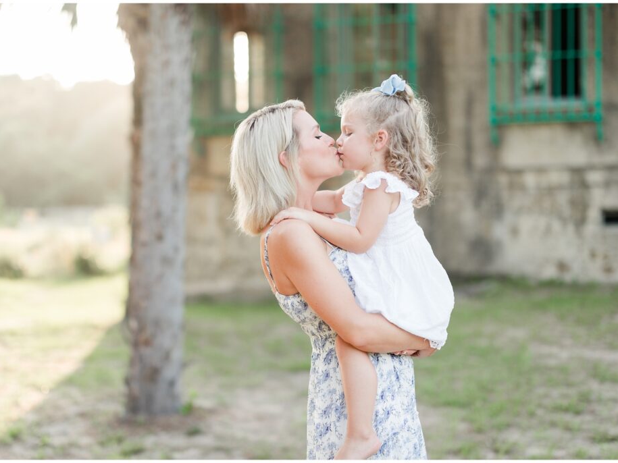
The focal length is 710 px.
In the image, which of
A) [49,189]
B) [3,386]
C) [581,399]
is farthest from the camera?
[49,189]

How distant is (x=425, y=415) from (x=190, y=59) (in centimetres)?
331

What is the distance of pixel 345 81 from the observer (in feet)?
32.7

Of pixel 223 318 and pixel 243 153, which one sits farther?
pixel 223 318

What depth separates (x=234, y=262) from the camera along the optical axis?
1039 cm

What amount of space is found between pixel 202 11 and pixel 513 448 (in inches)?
279

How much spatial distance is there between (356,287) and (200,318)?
7376 mm

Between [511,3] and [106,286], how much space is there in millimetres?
9008

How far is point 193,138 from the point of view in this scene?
1025 centimetres

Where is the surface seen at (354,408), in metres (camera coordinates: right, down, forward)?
(0.14, 0.54, 2.15)

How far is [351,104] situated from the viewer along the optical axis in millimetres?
2458

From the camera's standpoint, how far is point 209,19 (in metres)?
9.81

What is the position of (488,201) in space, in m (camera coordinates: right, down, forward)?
(2.50, -0.42, 9.85)

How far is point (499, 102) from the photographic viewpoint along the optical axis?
31.9ft

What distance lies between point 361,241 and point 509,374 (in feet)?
14.6

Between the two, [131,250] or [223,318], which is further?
[223,318]

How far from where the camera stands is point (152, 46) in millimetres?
5388

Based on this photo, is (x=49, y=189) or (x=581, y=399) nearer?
(x=581, y=399)

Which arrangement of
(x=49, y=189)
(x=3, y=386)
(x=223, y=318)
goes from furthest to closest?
(x=49, y=189) > (x=223, y=318) > (x=3, y=386)

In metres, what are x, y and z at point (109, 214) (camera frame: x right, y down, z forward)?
(-5.77, -0.50, 20.54)

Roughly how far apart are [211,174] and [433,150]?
7900mm

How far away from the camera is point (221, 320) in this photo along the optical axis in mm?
9185

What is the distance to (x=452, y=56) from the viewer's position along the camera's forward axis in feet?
32.5
